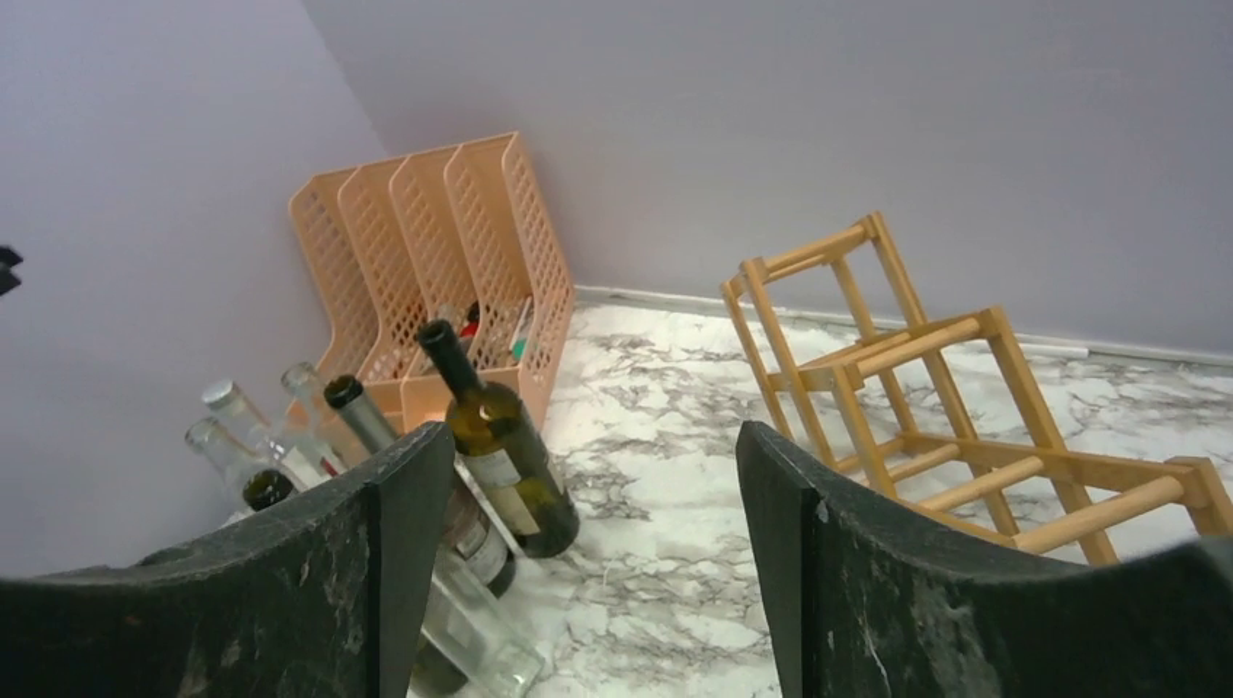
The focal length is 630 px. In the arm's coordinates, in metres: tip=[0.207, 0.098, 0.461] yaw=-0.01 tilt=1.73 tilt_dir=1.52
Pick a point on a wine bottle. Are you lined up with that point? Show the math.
Wine bottle: pixel (259, 486)
Where the gripper would land, going straight down: below the image
Gap right in the image ≈ -0.285 m
Gap up in the image ≈ 0.161 m
Image right, in the arm's axes = (cos(yaw), sin(yaw)) = (cos(-0.01), sin(-0.01)) = (1.000, -0.010)
Image up, in the arm's axes = (-sin(yaw), cos(yaw)) = (0.010, 1.000)
Move = gap right × image right + gap up × image up = -0.285 × (1.000, -0.010) + 0.161 × (0.010, 1.000) = (-0.283, 0.164) m
Target = tip + move = (0.207, 0.098) + (-0.283, 0.164) = (-0.076, 0.262) m
Length of the move = √((-0.283)² + 0.164²) = 0.327 m
Lined up (within 0.02 m)? 0.327 ≥ 0.02, so no
